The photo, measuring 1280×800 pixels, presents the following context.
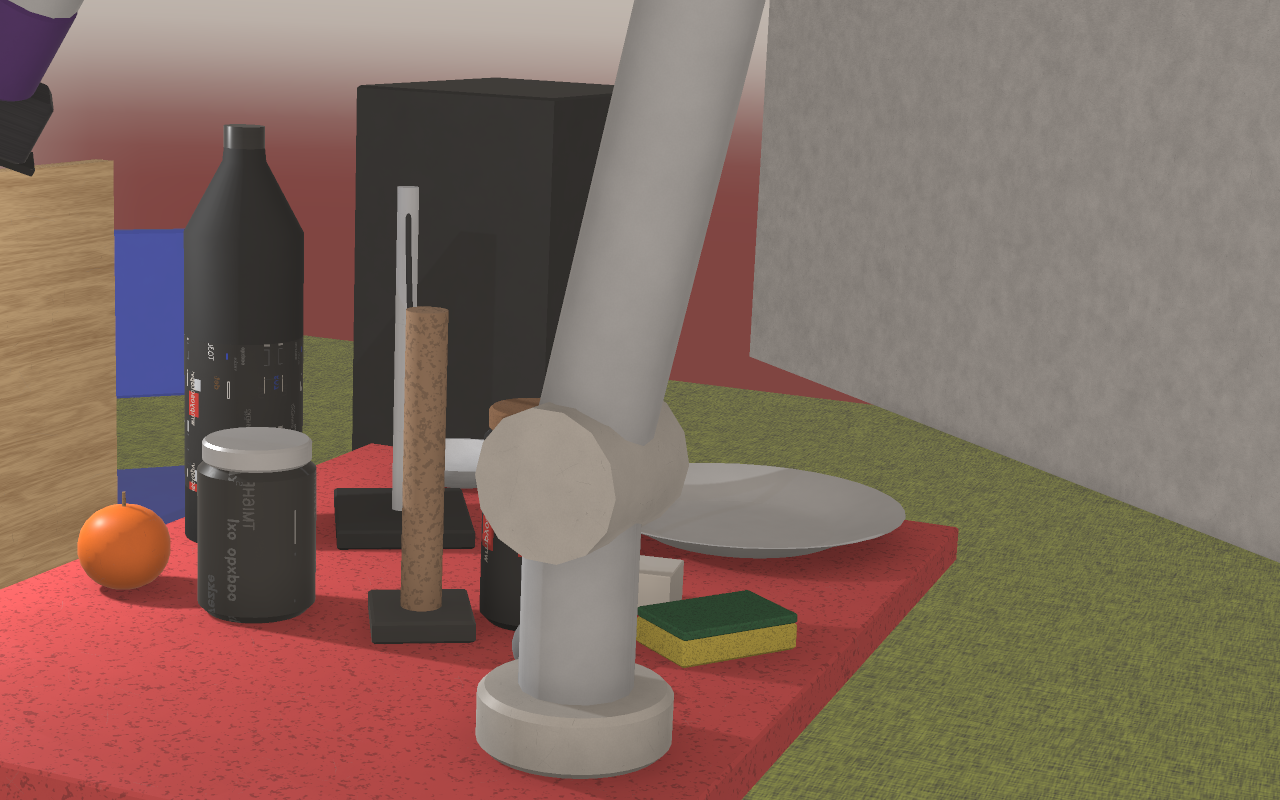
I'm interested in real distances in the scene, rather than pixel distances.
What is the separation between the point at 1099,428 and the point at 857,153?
1.429 metres

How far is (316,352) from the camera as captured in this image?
6.583 metres

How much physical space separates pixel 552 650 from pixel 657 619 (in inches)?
7.85

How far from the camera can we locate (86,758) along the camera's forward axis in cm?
105.3

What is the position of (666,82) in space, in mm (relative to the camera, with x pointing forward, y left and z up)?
(977, -13, 160)

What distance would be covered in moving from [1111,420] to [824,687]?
13.138ft

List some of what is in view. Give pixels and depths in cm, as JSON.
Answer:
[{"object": "sponge", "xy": [716, 628], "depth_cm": 124.0}, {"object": "bottle", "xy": [241, 305], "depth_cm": 140.9}]

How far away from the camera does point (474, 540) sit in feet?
4.824

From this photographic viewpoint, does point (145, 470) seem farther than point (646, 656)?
Yes

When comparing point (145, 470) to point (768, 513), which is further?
point (145, 470)

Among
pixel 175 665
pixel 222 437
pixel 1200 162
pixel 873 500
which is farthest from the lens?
pixel 1200 162

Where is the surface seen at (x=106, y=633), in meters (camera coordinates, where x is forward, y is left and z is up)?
(1.251, 0.345, -0.151)

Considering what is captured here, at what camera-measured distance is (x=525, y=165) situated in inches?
112.86

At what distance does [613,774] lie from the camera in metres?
1.058

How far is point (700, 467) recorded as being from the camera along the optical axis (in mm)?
1670

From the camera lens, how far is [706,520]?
5.141 feet

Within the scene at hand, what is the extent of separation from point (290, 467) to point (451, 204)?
5.545 feet

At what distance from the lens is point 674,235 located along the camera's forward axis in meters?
1.003
